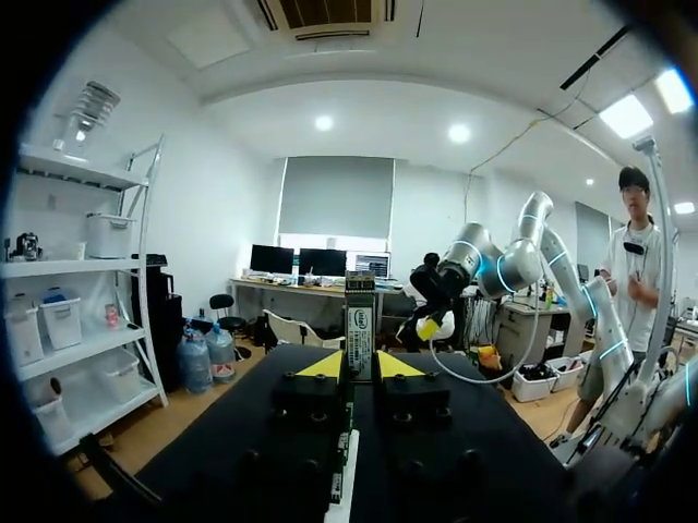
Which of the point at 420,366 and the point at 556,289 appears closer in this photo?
the point at 420,366

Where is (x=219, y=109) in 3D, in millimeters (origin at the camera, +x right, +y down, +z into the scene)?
(-1430, -1609, 1607)

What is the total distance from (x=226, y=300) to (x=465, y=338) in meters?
2.718

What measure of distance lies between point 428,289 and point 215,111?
260.9cm

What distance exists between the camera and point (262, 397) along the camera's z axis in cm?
43.6

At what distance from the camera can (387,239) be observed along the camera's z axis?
310.5cm

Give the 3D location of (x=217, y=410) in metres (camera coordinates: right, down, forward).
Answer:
(-0.296, 0.300, 0.340)

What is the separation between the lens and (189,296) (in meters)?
1.810

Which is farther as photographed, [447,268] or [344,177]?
[344,177]

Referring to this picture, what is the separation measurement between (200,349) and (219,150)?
2.099 metres

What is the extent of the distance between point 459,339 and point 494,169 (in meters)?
2.410

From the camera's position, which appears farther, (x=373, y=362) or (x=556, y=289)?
(x=556, y=289)

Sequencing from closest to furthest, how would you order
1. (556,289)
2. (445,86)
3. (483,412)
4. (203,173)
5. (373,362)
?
1. (373,362)
2. (483,412)
3. (445,86)
4. (203,173)
5. (556,289)

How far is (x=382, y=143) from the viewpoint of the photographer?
8.385ft

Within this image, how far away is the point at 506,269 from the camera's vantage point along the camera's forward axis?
1.520ft

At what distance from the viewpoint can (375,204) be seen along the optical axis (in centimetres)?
310.5

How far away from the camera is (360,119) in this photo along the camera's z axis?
6.707 ft

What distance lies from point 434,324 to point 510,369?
1.878 m

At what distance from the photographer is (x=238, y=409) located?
36.8 cm

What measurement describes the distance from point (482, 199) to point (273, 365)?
11.048 ft

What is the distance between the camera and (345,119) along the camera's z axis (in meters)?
2.051

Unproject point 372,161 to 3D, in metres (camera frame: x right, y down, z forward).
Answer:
(0.185, -1.512, 3.069)

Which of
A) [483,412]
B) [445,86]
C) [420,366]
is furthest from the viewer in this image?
[445,86]
